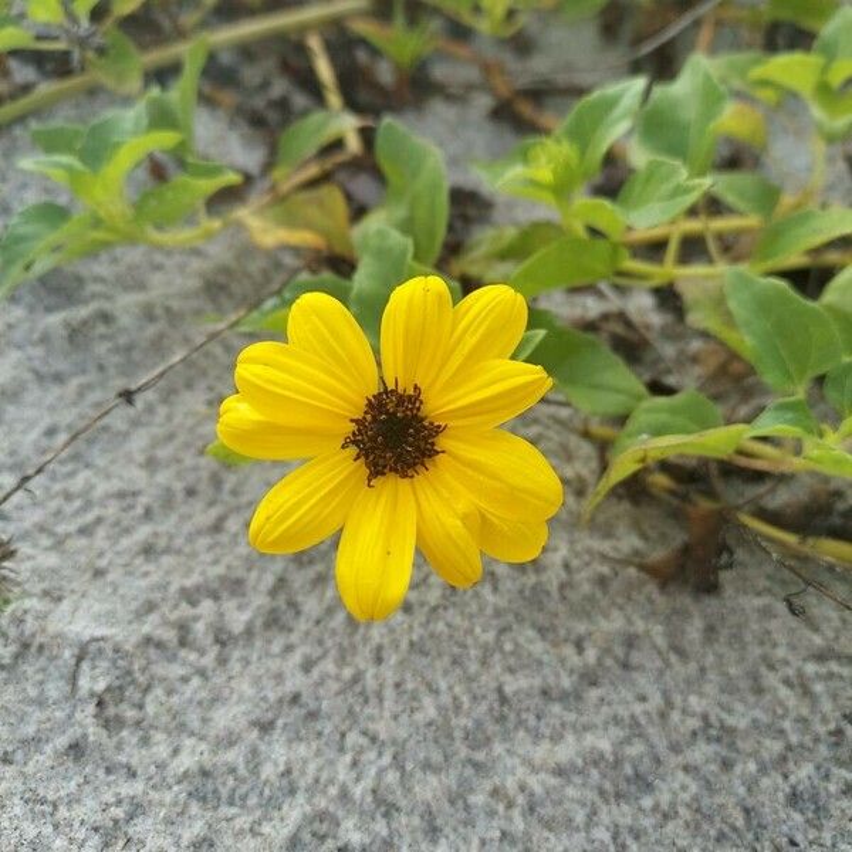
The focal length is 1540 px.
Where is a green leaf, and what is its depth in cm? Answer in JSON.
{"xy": [666, 450], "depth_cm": 30.5}
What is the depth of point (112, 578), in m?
0.325
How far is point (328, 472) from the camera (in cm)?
29.3
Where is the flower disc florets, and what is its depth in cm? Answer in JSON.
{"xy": [394, 435], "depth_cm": 29.0}
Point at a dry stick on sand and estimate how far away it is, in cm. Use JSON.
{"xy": [331, 87], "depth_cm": 42.3}
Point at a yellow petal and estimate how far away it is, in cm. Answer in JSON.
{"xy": [378, 548], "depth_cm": 28.7}
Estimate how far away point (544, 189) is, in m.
0.328
